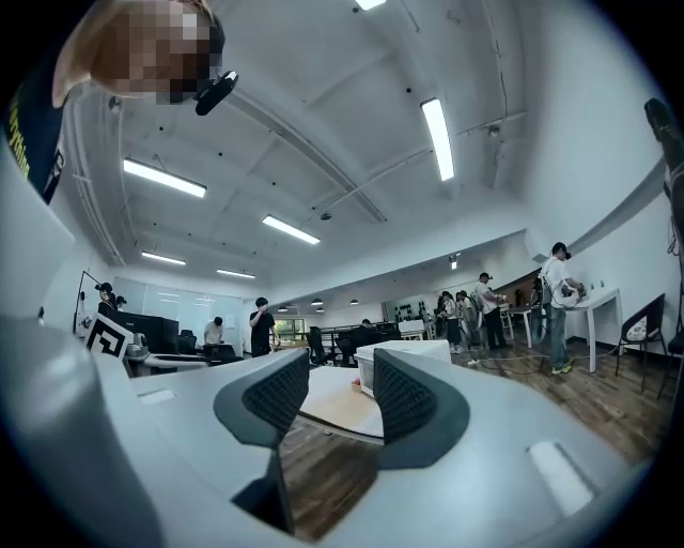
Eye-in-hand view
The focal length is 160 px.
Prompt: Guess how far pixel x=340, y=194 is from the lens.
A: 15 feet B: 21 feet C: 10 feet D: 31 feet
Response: C

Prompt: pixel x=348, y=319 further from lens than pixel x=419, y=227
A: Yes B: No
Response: A

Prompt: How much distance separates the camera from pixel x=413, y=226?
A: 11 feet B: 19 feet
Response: A

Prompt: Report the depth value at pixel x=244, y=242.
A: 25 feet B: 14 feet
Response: B

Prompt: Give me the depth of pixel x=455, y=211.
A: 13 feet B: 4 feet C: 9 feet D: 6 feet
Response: C

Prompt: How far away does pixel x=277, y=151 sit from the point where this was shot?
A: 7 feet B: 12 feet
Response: A

